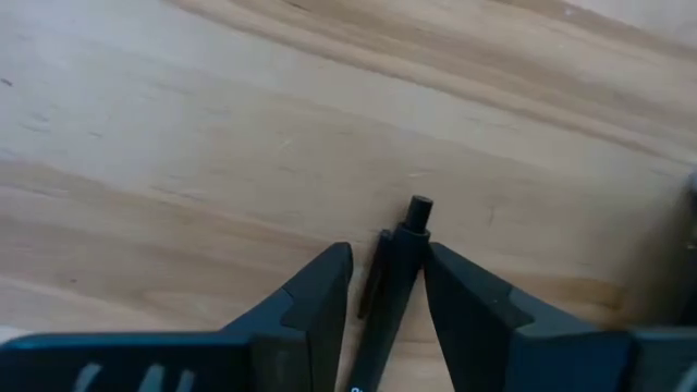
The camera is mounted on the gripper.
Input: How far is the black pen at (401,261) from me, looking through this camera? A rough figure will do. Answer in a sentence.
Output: The z-distance from the camera to the black pen at (401,261) is 10 centimeters.
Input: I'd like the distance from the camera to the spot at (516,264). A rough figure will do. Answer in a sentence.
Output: From the viewpoint of this photo, the spot at (516,264) is 11 centimeters away.
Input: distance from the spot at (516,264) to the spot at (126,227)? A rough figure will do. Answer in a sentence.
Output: distance from the spot at (516,264) to the spot at (126,227) is roughly 11 centimeters
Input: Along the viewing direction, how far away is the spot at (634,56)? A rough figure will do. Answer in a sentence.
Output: The distance between the lens and the spot at (634,56) is 9 centimeters.
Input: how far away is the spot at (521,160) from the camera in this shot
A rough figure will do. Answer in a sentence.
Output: The depth of the spot at (521,160) is 10 centimeters.
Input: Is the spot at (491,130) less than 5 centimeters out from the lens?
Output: no
